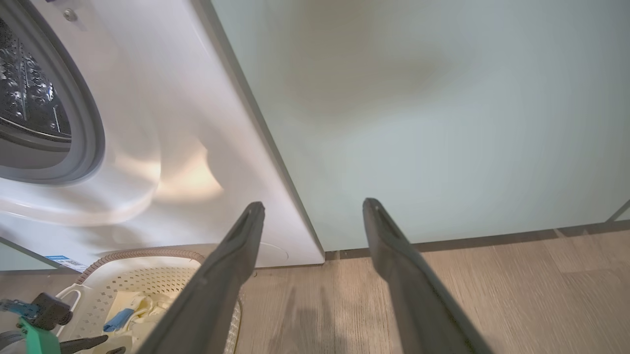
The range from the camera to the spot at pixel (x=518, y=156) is 237 mm.
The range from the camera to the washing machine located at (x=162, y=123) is 213 mm.
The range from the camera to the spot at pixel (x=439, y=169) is 252 mm.
